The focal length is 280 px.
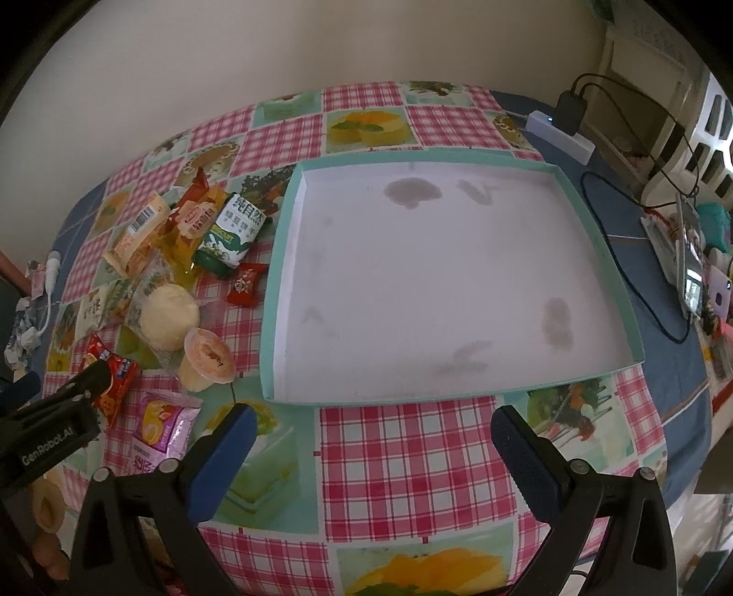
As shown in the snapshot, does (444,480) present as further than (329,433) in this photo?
No

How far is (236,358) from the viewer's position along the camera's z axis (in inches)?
8.03

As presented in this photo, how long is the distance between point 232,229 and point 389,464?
0.725 ft

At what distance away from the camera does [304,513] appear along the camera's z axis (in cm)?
15.0

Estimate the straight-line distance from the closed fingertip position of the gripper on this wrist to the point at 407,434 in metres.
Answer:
0.062

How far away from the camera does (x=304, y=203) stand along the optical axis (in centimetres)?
25.6

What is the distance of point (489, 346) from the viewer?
0.192 meters

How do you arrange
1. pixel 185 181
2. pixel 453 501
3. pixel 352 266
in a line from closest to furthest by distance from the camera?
pixel 453 501 < pixel 352 266 < pixel 185 181

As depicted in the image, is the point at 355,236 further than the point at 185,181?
No

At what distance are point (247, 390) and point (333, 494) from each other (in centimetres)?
9.8

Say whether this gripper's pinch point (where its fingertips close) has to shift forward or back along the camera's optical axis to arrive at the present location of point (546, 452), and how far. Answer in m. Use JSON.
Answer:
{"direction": "back", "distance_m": 0.062}

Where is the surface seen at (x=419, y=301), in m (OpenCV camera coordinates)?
(0.036, -0.016, 0.209)

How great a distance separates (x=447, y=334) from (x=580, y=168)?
354 mm

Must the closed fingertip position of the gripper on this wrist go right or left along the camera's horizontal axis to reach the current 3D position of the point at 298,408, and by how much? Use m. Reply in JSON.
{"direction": "left", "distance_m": 0.052}

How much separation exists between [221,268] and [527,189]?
1.064 feet

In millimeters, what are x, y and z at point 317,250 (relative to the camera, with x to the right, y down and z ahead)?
(-47, -62, 234)

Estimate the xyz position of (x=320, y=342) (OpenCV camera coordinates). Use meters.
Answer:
(-0.037, 0.014, 0.202)

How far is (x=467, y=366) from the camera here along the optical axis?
18.8cm

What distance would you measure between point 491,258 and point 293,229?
0.177 metres

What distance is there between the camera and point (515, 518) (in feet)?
0.438

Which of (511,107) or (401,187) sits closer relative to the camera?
(401,187)

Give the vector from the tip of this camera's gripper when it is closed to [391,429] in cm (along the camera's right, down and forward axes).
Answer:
(1.2, 3.3, 4.8)

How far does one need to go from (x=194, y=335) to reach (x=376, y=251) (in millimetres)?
159

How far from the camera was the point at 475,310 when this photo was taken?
20.4cm

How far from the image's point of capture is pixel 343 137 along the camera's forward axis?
0.310 metres

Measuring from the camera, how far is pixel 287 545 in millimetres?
138

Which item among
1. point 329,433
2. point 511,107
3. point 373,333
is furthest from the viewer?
point 511,107
